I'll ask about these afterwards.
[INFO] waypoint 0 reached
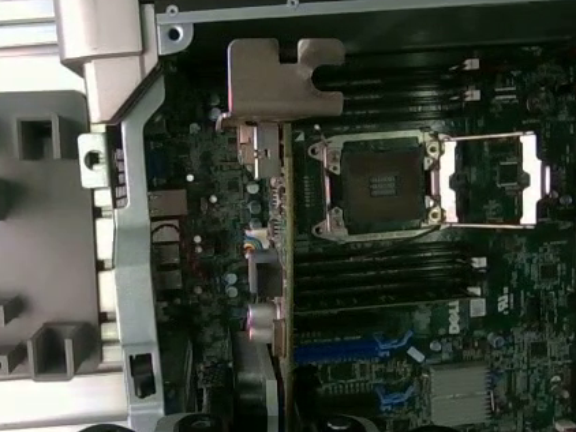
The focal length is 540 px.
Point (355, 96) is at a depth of 14.9 inches.
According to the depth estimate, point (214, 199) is 14.3 inches from the camera.
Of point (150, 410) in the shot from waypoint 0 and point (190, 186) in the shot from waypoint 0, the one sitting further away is point (190, 186) in the shot from waypoint 0.
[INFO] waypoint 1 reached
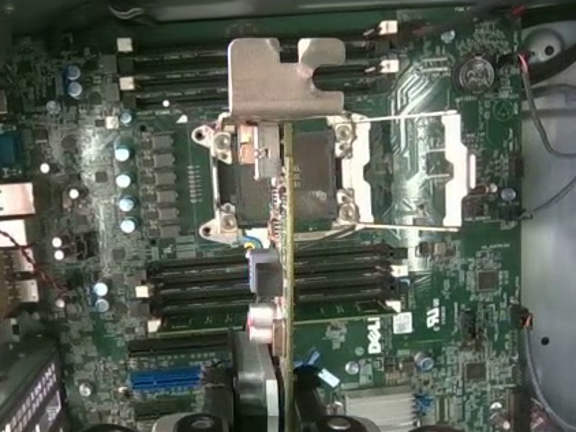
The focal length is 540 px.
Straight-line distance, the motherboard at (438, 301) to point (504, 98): 5.0 inches.
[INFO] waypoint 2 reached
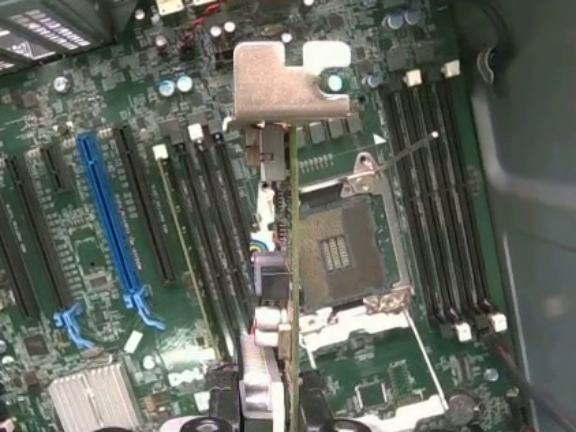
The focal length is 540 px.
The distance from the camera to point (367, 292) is 12.3 inches.
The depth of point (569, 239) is 10.0 inches.
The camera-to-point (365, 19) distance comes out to 11.5 inches.
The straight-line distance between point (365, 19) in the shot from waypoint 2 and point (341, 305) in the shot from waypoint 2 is 6.2 inches.
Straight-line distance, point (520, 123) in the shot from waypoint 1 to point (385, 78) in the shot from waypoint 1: 3.4 inches.
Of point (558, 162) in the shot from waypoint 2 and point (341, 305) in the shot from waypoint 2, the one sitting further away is point (341, 305) in the shot from waypoint 2.
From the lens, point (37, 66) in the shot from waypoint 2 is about 10.8 inches away.
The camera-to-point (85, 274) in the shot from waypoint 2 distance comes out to 11.6 inches.
